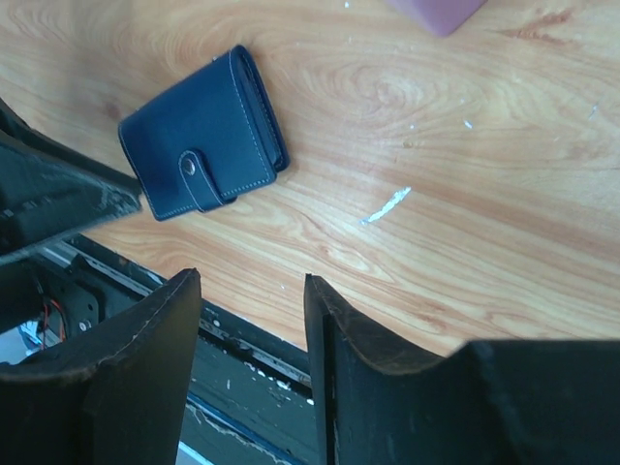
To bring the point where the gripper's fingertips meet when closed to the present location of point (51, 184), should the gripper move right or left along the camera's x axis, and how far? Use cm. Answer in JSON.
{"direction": "left", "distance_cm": 12.2}

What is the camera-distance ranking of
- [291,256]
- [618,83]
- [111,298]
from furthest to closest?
1. [111,298]
2. [291,256]
3. [618,83]

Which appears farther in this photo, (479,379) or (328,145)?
(328,145)

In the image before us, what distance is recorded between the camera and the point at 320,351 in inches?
4.55

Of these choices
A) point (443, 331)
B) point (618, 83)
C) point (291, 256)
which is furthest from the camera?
point (291, 256)

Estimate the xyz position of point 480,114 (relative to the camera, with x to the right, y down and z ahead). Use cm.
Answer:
(7.6, -5.3, 19.4)

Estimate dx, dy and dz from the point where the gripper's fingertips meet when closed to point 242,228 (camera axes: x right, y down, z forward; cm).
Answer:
(-2.3, -2.0, 12.0)

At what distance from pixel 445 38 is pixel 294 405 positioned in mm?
243

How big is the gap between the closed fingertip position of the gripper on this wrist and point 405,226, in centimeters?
10.5

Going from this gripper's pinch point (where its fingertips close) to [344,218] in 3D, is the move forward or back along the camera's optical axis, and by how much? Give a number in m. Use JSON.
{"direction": "forward", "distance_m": 0.088}

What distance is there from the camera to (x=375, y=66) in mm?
206

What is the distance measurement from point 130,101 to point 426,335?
24.5 cm

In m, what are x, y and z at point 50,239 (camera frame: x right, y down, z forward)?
(-0.147, 0.004, 0.221)

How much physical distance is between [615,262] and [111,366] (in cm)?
20.3

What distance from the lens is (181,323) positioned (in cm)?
12.3

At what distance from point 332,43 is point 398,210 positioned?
0.09 meters

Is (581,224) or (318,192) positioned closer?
(581,224)

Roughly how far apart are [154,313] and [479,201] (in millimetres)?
161

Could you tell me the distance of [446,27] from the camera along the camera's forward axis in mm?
188

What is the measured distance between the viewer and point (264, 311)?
0.28 meters

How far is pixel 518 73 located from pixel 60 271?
385 mm

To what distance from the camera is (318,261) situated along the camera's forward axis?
251 millimetres

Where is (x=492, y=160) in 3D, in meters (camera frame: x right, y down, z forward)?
(0.082, -0.033, 0.197)

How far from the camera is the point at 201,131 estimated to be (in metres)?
0.24

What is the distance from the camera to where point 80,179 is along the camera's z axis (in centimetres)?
22.3

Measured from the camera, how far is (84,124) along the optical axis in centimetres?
30.5

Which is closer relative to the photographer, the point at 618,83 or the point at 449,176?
the point at 618,83
